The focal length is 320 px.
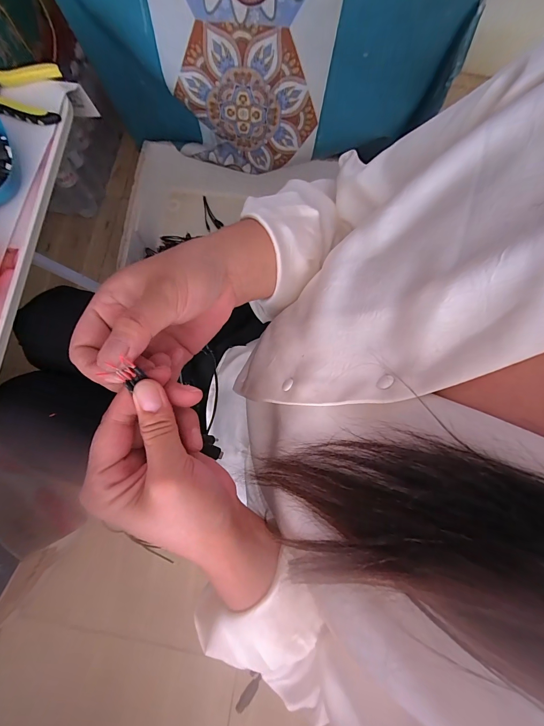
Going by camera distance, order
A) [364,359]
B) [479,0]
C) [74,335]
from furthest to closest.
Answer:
[479,0], [364,359], [74,335]

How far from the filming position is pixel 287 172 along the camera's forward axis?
851 mm

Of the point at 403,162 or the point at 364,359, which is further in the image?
the point at 403,162

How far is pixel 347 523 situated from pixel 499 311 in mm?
138

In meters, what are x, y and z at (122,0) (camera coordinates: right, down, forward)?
(-0.257, -0.611, 0.558)

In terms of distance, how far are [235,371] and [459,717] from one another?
0.305m

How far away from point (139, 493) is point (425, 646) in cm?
15.7

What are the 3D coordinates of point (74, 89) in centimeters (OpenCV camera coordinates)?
(-28.1, -38.2, 44.9)

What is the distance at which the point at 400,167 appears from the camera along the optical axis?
0.265 m

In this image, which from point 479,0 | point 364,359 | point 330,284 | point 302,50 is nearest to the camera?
point 364,359

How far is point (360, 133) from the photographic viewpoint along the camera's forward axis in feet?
2.391

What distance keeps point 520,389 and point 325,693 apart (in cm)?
22.7

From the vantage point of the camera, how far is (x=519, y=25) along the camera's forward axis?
1.026 metres

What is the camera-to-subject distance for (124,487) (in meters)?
0.163

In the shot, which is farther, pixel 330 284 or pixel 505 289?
pixel 330 284

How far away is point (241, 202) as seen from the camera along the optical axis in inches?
38.17

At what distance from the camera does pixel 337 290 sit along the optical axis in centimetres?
24.7

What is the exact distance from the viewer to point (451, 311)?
0.604 ft

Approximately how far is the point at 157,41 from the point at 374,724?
3.057 ft

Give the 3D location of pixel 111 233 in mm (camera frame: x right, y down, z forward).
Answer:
(-515, -405, 994)

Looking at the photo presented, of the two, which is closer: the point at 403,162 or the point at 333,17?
the point at 403,162

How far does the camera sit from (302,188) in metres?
0.309

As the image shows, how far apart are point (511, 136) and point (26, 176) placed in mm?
511
